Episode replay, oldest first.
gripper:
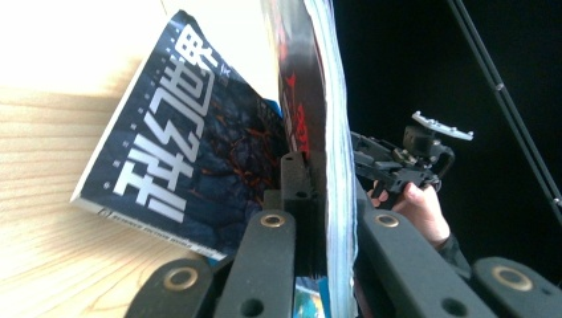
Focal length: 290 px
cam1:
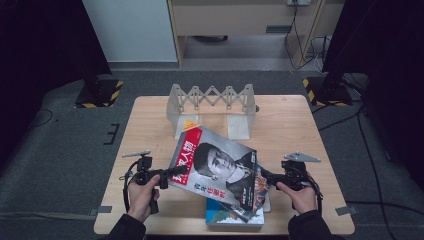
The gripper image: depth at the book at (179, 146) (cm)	18.4
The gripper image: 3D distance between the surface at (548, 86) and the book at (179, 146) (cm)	121.7
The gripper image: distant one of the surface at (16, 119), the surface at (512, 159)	surface at (512, 159)
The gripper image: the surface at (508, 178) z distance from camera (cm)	102.6
